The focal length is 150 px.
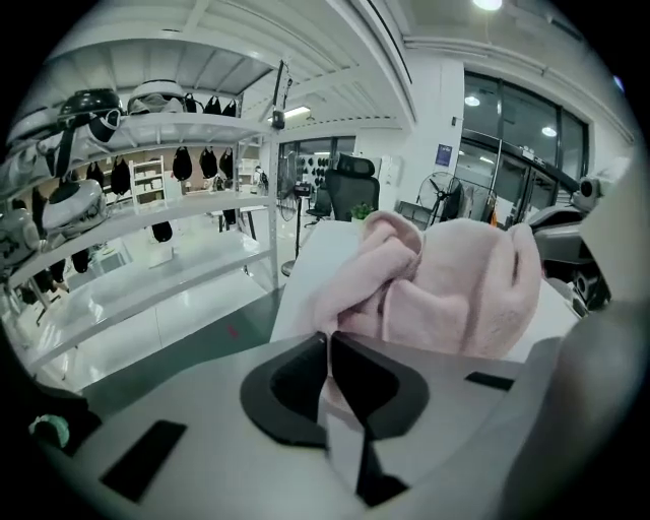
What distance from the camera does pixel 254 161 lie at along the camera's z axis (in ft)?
14.726

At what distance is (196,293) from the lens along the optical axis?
1075 mm

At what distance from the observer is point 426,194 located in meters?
2.606

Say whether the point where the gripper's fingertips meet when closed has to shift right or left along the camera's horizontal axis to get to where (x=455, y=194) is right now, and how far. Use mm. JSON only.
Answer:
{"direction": "right", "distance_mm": 2450}

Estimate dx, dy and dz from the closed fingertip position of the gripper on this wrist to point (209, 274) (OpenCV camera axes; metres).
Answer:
(-0.636, 0.037, 0.600)

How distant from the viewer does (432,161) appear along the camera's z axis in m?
2.425

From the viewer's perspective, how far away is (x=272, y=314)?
3.287 ft

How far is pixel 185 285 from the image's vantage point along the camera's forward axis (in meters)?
0.608

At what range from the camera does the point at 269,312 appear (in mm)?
1012

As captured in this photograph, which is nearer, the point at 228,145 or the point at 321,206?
the point at 228,145

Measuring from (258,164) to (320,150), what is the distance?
2249mm

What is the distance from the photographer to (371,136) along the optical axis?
2.917m

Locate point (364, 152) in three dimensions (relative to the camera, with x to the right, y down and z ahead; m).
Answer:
(0.906, -2.489, 3.134)

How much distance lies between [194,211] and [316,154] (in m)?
4.618

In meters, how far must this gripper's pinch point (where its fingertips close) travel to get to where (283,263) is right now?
1.969

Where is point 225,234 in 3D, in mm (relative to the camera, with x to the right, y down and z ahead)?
(-854, -206, 1167)

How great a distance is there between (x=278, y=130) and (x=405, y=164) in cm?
312.8

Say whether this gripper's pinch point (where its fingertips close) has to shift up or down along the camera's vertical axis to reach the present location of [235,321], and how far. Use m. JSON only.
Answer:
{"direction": "down", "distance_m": 0.367}

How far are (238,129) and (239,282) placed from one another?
3.976ft

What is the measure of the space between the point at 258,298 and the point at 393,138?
3.895m

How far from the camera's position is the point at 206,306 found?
974 mm

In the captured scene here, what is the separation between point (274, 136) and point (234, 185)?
25.08 inches

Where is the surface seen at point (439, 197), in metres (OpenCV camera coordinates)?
(1.844, -0.985, 2.051)

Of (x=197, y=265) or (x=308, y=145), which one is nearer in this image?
(x=197, y=265)

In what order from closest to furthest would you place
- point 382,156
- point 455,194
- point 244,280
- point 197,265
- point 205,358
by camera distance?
point 205,358 < point 197,265 < point 244,280 < point 455,194 < point 382,156

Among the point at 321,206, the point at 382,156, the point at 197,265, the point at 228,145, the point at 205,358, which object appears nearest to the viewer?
the point at 205,358

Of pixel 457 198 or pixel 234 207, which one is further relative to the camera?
pixel 457 198
